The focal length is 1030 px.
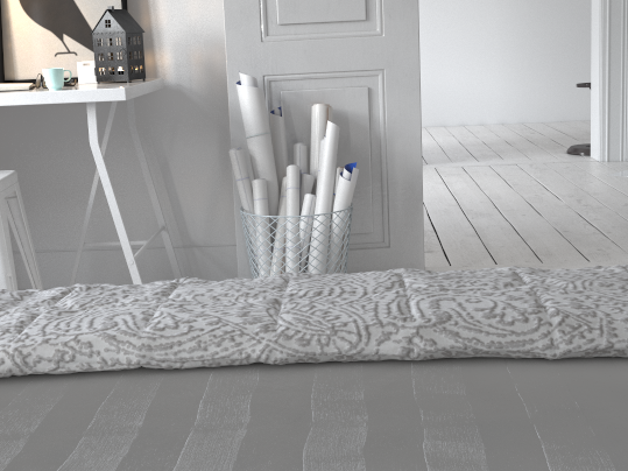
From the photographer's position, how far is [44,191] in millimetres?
3762

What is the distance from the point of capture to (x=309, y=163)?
3.59m

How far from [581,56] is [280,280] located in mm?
8519

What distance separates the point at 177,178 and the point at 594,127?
385 cm

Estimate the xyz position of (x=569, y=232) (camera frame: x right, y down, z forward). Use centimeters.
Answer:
(111, -1, 453)

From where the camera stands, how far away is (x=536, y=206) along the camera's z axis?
519 centimetres

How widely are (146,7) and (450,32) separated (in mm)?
6040

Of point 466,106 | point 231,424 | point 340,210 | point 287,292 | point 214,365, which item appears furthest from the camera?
point 466,106

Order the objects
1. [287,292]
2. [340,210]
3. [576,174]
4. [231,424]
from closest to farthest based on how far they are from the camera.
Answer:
1. [231,424]
2. [287,292]
3. [340,210]
4. [576,174]

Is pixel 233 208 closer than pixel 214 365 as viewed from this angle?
No

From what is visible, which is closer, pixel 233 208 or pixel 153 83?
pixel 153 83

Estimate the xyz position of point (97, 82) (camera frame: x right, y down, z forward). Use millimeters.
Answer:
(-714, -505, 3372)

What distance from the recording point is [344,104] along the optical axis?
357cm

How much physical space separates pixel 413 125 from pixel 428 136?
5.07m

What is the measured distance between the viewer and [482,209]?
17.0ft

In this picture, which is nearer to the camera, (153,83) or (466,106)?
(153,83)

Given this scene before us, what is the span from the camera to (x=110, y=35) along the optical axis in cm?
332

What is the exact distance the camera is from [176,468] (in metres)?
0.88

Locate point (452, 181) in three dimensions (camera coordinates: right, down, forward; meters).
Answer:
(0.82, -0.32, 6.14)

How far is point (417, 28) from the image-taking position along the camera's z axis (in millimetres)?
3553

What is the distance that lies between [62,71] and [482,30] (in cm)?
674

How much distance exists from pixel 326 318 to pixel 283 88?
2485 millimetres

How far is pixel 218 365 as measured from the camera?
3.64 ft
